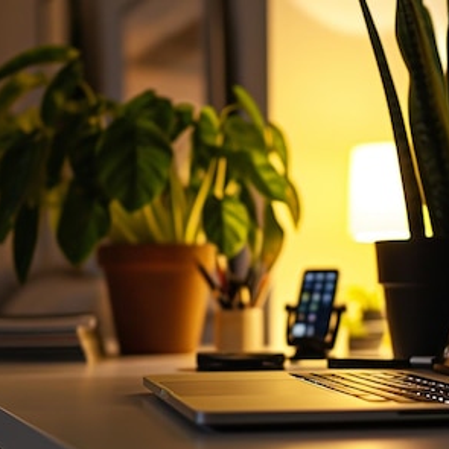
> Estimate the distance that separates the book at [35, 338] and the black plant pot at [422, 289]. (in feet) Round it. Use a full sentence.
Measured point to point, the book at [35, 338] and the black plant pot at [422, 289] are 2 feet apart.
